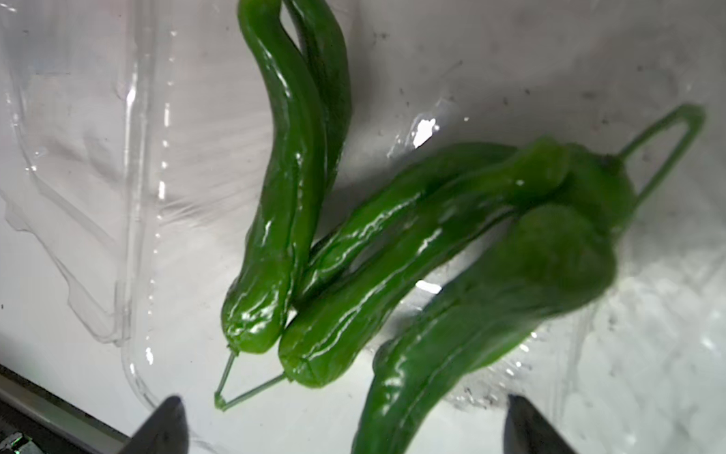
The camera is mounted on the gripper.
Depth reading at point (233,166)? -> ~18.0 cm.
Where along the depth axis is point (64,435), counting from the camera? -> ~33.8 cm.
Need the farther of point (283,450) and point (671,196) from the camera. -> Point (283,450).
